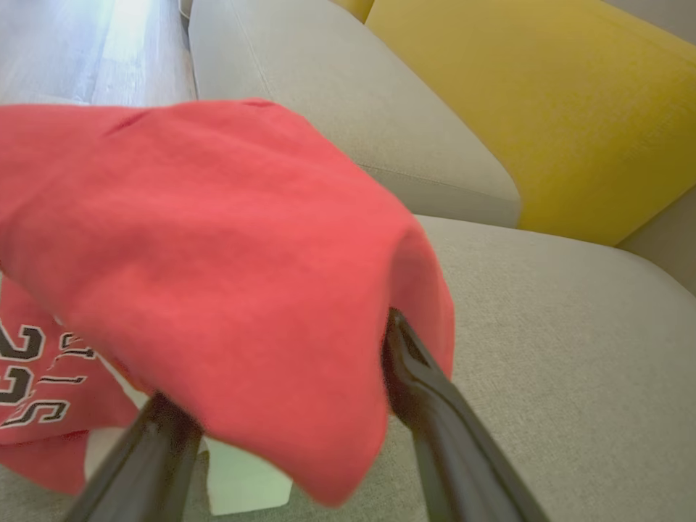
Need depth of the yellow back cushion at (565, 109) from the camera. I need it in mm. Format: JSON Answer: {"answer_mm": 741}
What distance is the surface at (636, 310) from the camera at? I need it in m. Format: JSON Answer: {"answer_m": 0.524}
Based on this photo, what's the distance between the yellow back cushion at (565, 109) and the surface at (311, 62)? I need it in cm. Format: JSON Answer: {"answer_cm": 50.4}
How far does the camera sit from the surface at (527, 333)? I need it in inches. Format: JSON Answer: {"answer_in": 14.2}
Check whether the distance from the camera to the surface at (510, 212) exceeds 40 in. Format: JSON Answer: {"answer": false}
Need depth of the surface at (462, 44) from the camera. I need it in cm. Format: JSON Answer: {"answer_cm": 97.1}
